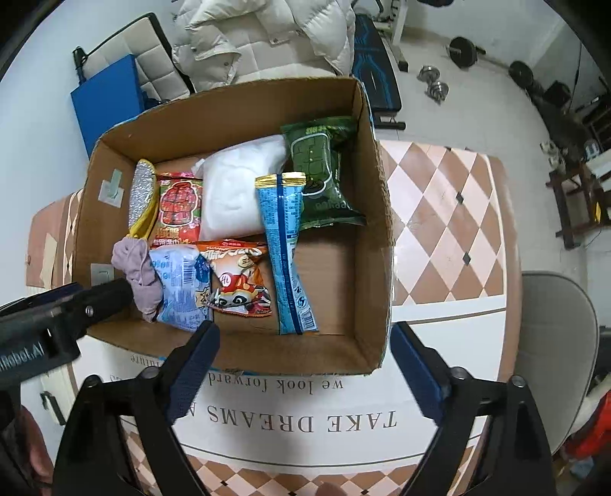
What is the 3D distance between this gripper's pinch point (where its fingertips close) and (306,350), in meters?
0.096

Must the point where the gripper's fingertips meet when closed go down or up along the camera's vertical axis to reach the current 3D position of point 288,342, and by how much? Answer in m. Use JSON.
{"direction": "down", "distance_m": 0.051}

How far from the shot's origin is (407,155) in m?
0.288

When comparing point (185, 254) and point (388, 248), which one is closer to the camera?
point (388, 248)

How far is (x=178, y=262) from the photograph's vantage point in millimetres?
232

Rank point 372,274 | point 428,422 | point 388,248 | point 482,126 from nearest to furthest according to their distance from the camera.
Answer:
point 388,248
point 372,274
point 428,422
point 482,126

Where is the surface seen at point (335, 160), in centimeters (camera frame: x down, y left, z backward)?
(-9.5, -3.1, -21.2)

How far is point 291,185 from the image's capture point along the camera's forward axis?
0.207 m

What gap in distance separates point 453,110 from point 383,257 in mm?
1572

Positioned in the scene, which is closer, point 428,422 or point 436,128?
point 428,422

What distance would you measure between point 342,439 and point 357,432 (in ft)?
0.078

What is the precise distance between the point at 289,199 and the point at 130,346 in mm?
217

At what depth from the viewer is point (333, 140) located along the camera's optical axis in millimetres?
209

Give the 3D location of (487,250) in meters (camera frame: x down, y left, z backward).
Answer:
(-0.013, -0.270, -0.267)

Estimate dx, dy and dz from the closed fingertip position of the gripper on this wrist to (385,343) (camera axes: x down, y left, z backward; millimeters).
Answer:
(25, -58, -26)

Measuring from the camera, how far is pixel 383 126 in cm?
104.5

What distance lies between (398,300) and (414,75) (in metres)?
1.659

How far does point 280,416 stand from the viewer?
0.269 metres

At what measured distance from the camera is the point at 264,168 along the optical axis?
0.226 metres

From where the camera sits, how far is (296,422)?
267 mm

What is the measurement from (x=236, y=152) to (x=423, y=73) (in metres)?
1.602

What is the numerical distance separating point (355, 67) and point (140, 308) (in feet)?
4.692

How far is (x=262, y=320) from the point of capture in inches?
10.62

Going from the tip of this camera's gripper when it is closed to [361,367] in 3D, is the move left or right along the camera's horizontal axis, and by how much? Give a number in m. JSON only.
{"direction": "right", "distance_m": 0.043}

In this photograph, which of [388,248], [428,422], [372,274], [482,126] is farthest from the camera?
[482,126]

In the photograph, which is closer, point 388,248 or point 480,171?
point 388,248

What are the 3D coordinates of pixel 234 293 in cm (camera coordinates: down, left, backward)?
(3.6, 7.2, -23.5)
